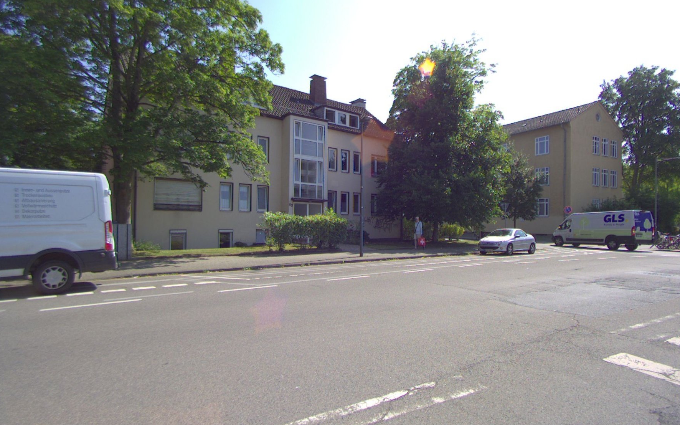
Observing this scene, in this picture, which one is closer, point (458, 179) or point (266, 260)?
point (266, 260)

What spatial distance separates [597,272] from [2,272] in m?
15.1

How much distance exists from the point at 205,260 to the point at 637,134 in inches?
2216

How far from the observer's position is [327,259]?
47.4 feet

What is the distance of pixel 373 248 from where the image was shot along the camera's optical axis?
1930cm

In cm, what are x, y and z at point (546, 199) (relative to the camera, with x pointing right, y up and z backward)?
(2431, 141, -4464)

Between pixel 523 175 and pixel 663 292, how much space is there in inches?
1411

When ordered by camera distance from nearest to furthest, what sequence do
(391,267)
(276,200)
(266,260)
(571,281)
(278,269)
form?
(571,281) → (278,269) → (391,267) → (266,260) → (276,200)

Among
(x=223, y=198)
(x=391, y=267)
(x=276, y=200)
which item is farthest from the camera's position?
(x=276, y=200)

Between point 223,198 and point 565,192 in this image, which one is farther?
point 565,192

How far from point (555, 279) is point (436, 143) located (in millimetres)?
14905

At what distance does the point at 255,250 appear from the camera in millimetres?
15893

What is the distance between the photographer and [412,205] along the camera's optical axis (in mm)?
23382

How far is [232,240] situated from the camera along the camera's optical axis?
70.4ft

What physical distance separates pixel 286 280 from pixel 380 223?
1989 cm

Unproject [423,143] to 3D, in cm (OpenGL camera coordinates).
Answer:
(539, 425, -2445)

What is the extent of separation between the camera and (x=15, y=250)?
7.26 meters

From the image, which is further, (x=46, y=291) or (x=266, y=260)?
(x=266, y=260)

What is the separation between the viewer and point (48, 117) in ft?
39.0

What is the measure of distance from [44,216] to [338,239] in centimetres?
1237

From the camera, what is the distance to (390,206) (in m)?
27.7

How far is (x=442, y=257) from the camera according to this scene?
16154mm

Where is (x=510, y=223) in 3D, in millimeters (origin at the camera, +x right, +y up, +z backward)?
(21933, -1370, -48759)
